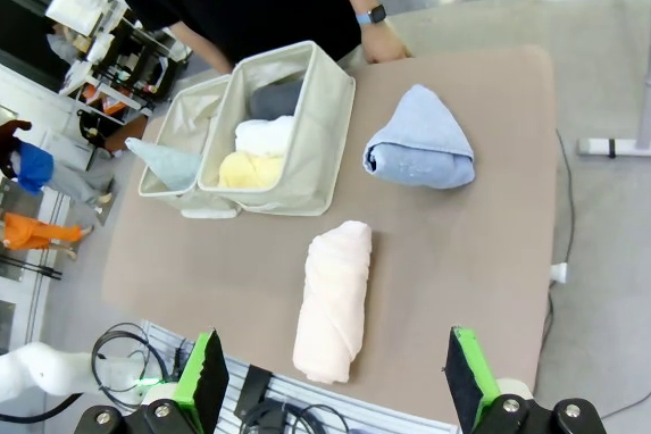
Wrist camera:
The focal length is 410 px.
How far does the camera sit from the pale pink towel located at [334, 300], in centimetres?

Roughly 58.0 centimetres.

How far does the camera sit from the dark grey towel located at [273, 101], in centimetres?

Roughly 77.5 centimetres.

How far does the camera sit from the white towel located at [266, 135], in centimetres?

Roughly 73.7 centimetres.

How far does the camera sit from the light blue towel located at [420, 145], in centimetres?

Roughly 51.3 centimetres.

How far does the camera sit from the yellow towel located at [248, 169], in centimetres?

Roughly 74.8 centimetres.

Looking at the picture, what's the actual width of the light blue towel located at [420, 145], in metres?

Roughly 0.140 metres.

